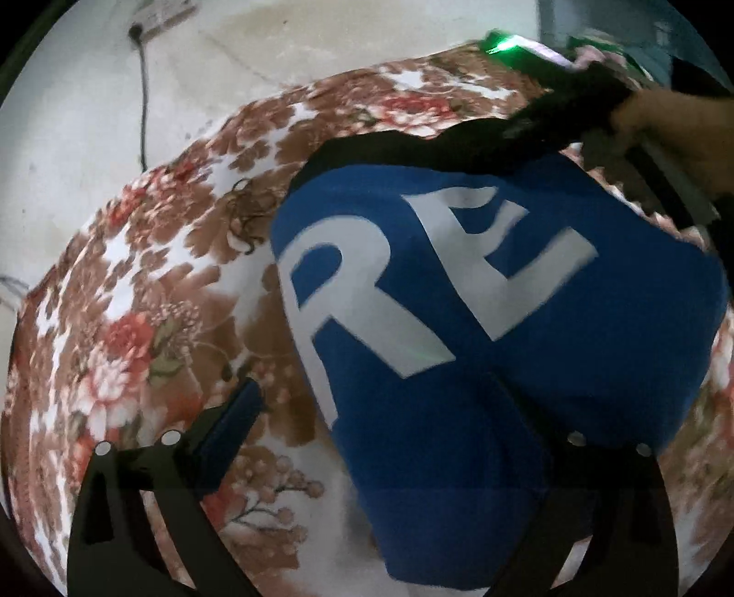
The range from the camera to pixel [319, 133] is 442 mm.
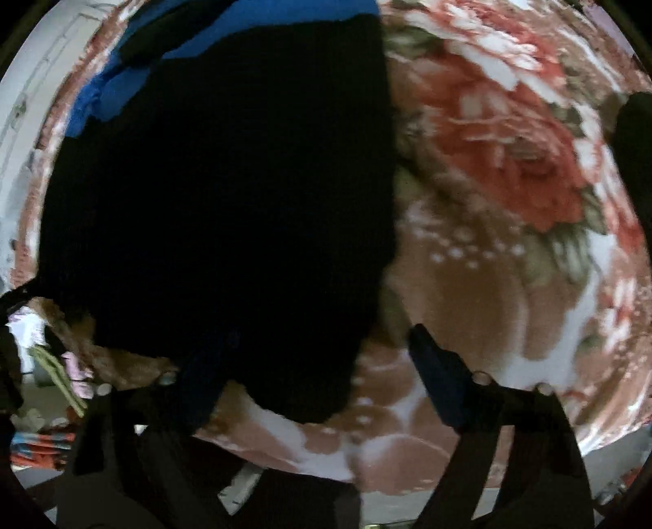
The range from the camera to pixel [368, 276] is 116 mm.
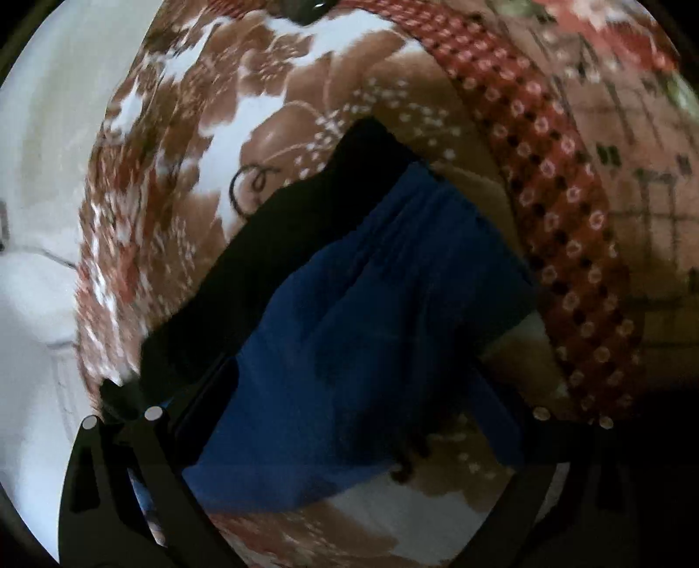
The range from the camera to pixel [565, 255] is 83 mm.
